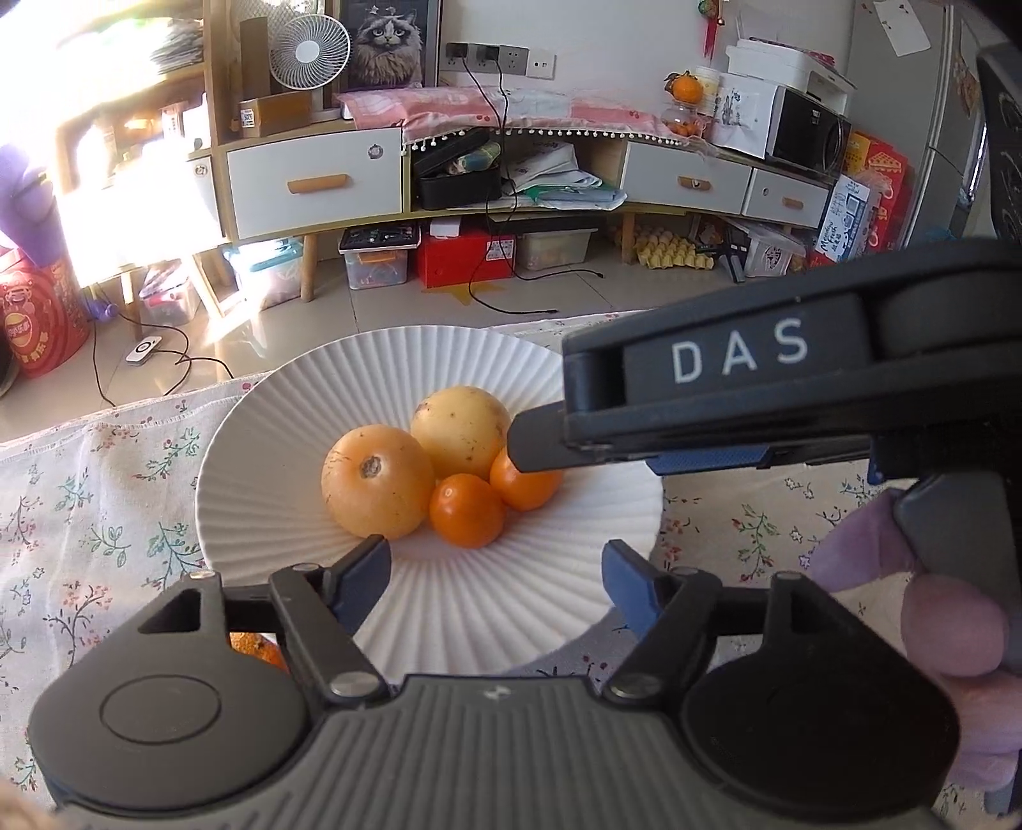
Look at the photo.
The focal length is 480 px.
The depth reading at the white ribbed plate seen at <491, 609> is 172 millimeters.
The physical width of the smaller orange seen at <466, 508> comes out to 32 millimeters.
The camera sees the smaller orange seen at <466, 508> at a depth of 194 millimeters.
